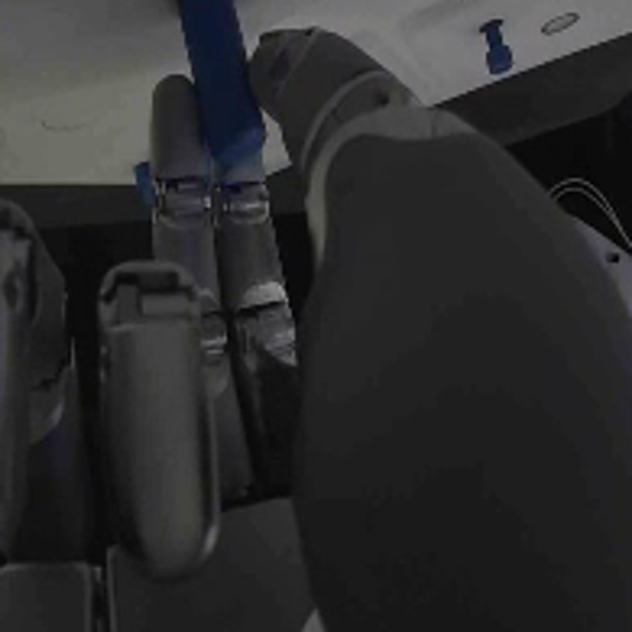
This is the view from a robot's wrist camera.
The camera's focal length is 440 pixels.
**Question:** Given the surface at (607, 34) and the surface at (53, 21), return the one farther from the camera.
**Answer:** the surface at (607, 34)

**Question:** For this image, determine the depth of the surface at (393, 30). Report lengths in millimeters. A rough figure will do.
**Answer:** 183 millimeters

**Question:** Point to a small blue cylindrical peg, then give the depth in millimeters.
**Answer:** (225, 76), 109 millimeters

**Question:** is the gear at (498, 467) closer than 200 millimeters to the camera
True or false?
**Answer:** I can't find the gear in this picture.

